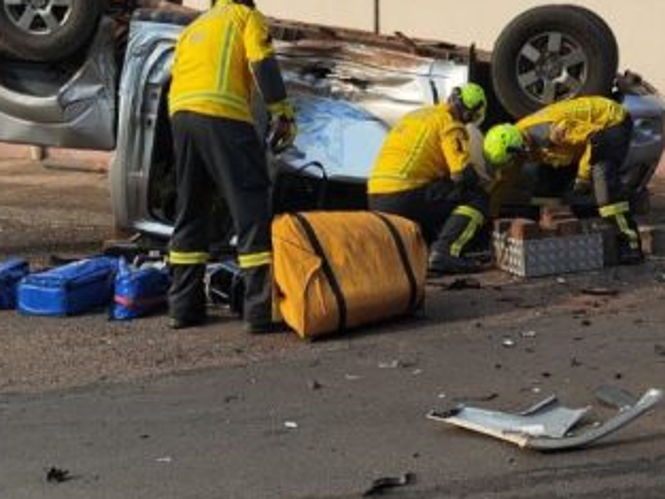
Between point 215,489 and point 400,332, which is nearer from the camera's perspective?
point 215,489

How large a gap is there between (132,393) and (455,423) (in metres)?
1.66

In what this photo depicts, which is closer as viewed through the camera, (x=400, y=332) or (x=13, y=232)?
(x=400, y=332)

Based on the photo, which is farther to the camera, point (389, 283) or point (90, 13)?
point (90, 13)

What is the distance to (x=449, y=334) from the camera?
22.8ft

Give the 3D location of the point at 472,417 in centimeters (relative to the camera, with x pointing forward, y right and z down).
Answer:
(509, 56, 67)

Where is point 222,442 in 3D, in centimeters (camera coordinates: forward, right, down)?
(513, -44, 77)

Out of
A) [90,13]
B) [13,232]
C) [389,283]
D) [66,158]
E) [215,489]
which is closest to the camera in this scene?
[215,489]

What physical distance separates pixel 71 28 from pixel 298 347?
9.71 feet

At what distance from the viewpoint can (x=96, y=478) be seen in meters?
4.74

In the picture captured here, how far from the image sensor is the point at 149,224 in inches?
337

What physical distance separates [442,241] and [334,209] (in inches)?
33.2

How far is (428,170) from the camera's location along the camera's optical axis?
27.8 feet

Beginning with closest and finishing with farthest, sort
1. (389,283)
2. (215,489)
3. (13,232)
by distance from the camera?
(215,489)
(389,283)
(13,232)

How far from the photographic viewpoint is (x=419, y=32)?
14315 mm

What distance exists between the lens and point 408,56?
928cm

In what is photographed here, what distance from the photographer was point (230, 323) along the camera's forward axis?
7.42 meters

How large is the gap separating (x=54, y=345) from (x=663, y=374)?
327 centimetres

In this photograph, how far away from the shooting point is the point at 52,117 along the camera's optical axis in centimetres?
869

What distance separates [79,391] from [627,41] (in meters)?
8.56

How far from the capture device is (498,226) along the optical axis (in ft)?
28.7

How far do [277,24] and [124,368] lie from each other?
157 inches

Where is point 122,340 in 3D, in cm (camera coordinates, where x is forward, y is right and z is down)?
(710, -116, 50)
